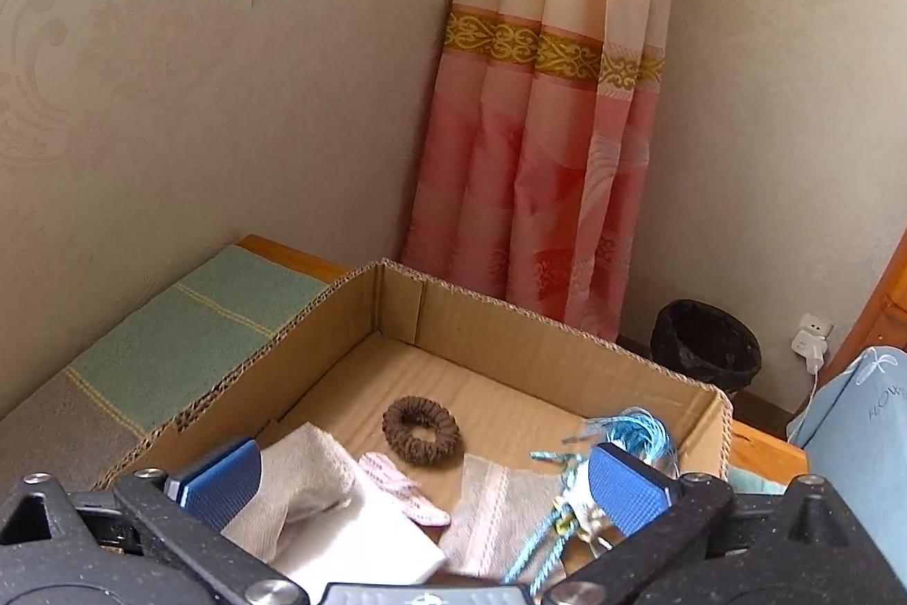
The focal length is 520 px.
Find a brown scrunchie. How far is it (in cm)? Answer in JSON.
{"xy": [410, 410], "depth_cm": 30.4}
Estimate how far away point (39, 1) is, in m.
0.197
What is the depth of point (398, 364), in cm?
35.3
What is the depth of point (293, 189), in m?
0.533
